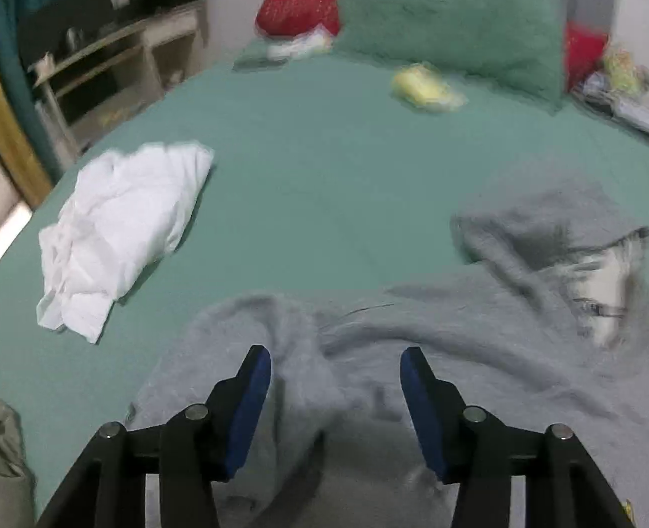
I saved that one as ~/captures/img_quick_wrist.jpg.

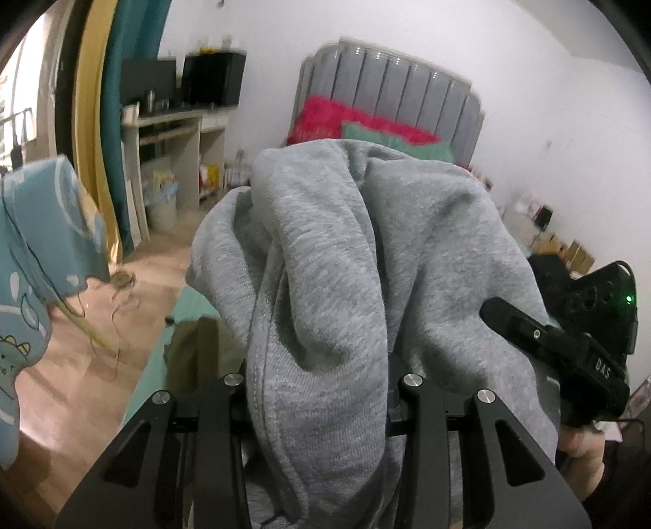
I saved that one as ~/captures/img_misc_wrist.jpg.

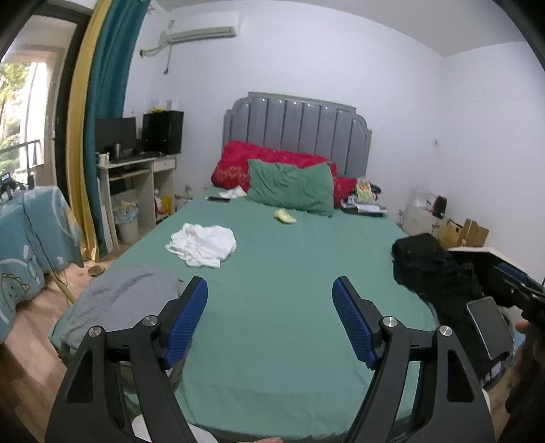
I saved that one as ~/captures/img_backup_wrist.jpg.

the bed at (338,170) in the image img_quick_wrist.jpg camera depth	32.1 centimetres
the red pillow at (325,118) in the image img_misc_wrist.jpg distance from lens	125.4 centimetres
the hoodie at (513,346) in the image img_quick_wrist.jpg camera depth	17.2 centimetres
